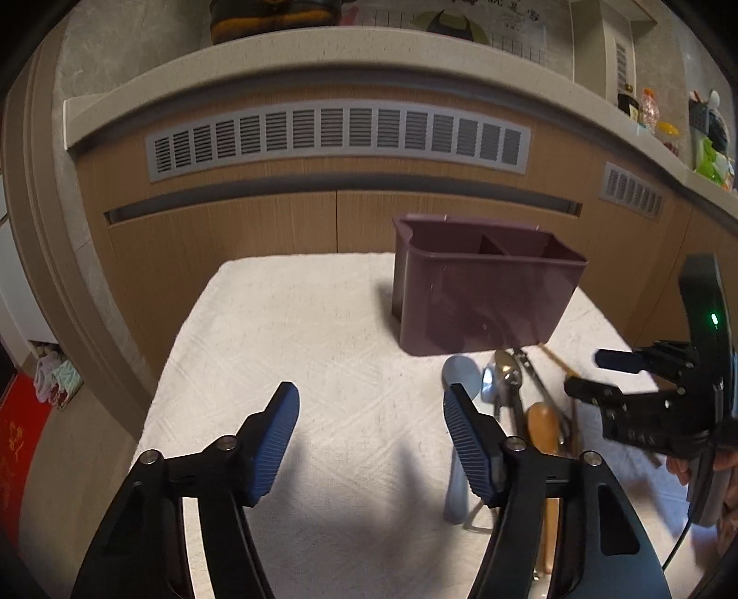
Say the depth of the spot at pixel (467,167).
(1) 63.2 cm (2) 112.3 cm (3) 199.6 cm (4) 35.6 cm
4
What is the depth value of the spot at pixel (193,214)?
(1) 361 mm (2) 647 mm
1
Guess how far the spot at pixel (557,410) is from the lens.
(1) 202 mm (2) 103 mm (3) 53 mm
1
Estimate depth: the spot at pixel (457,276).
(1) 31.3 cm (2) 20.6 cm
2
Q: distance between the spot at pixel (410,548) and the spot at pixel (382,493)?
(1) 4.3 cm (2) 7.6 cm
1
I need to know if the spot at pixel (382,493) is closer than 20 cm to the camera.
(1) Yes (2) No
1
